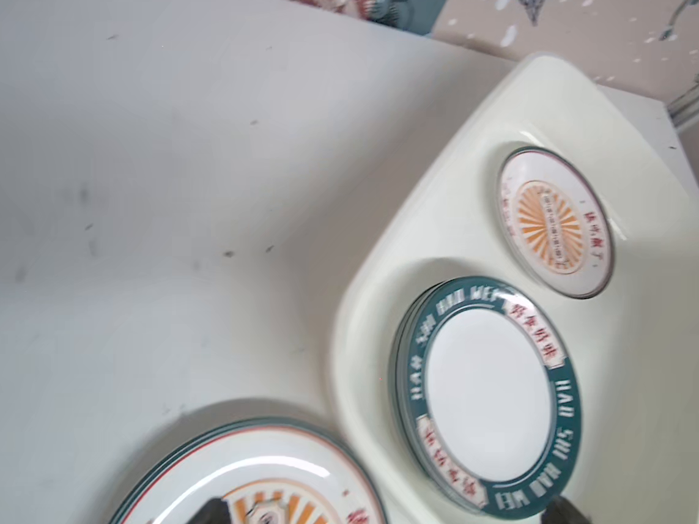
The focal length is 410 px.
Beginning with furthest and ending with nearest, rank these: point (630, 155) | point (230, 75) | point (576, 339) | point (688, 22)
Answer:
point (688, 22) > point (630, 155) > point (576, 339) > point (230, 75)

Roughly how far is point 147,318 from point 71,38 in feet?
0.691

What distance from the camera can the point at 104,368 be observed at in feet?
0.875

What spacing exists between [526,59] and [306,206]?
0.256m

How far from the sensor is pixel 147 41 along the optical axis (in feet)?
1.176

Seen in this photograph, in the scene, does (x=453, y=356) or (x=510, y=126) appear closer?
(x=453, y=356)

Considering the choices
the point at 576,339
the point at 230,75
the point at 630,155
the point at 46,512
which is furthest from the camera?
the point at 630,155

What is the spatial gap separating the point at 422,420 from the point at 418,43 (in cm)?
40.7

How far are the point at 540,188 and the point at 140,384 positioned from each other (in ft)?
1.471

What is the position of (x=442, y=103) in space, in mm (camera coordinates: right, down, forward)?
(109, -171, 476)

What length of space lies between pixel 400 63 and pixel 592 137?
0.243m

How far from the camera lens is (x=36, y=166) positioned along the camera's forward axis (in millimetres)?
294

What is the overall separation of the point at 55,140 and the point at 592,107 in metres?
0.512

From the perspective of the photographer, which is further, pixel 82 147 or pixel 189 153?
pixel 189 153

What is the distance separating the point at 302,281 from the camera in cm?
33.5

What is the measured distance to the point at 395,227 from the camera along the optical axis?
0.271m

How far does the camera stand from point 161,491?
24.6 centimetres

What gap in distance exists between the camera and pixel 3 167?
11.27 inches

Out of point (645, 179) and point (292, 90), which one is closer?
point (292, 90)

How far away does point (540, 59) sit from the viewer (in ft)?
1.379

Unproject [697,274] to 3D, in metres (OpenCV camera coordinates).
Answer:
(0.400, 0.014, 0.440)

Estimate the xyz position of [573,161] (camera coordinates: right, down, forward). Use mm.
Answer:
(285, -119, 505)

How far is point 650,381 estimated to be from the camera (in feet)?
1.323
